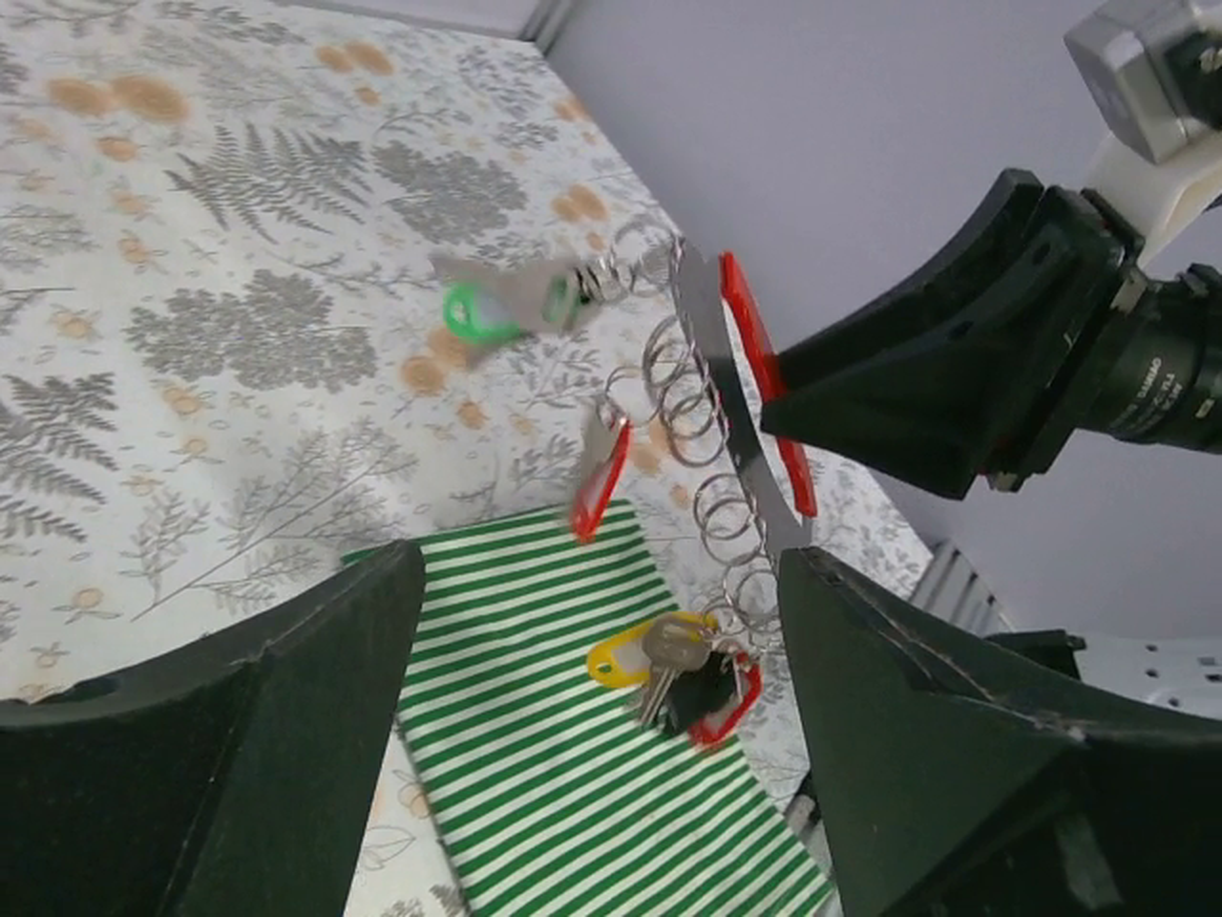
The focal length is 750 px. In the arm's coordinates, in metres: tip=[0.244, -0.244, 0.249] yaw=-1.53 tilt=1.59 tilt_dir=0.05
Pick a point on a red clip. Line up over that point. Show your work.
Red clip: at (760, 371)
Going straight down, the gripper lands at: (263, 827)
Error right in the picture ≈ 0.090 m
Error up in the picture ≈ 0.134 m
Picture right, in the arm's axes = (cos(yaw), sin(yaw)) = (cos(-1.53), sin(-1.53)) = (0.041, -0.999)
Picture up, in the arm's axes = (-sin(yaw), cos(yaw)) = (0.999, 0.041)
Move = error right × picture right + error up × picture up = 0.090 × (0.041, -0.999) + 0.134 × (0.999, 0.041) = (0.138, -0.084) m
New position = tip + move = (0.244, -0.244) + (0.138, -0.084) = (0.382, -0.328) m
Distance to move = √(0.138² + (-0.084)²) = 0.162 m
Lined up before the move (within 0.02 m)? 0.162 ≥ 0.02, so no
